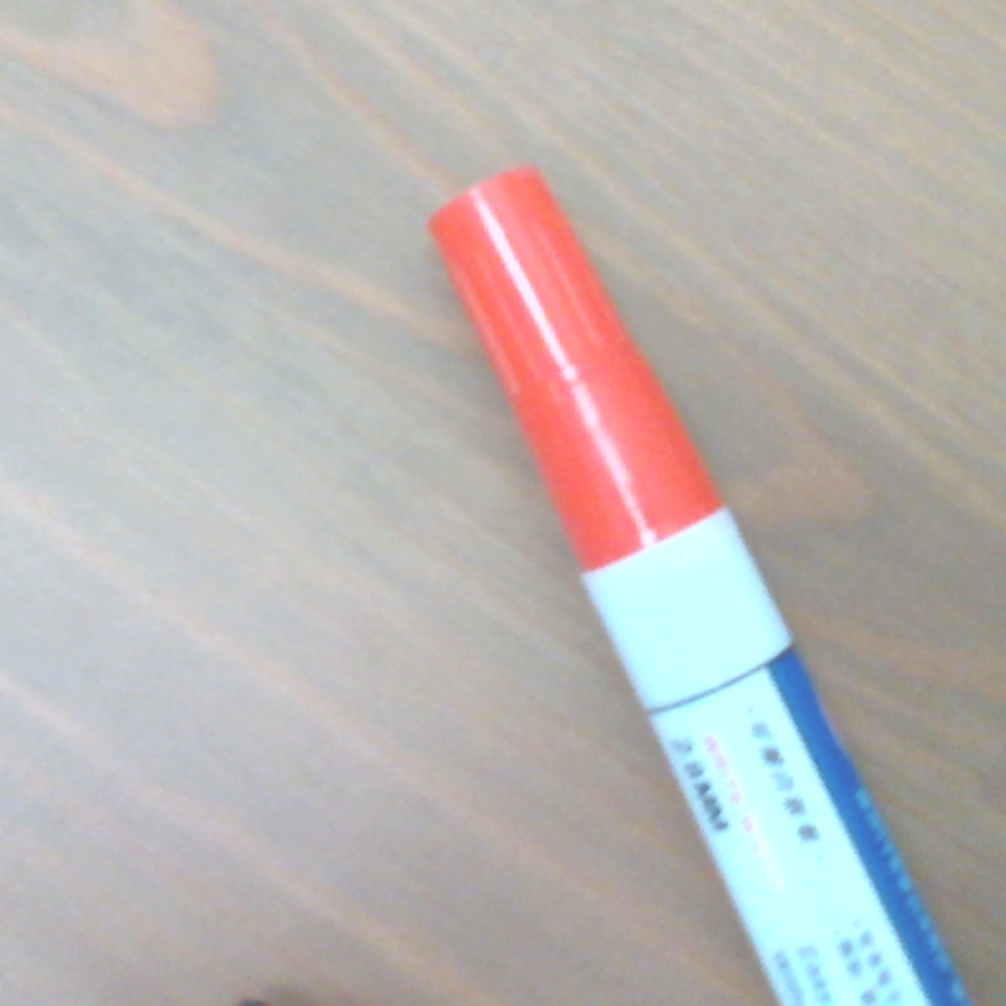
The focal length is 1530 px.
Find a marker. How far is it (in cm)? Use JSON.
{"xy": [834, 918], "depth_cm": 14.1}
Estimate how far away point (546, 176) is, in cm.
16.7
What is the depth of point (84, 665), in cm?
15.5
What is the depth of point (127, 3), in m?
0.17
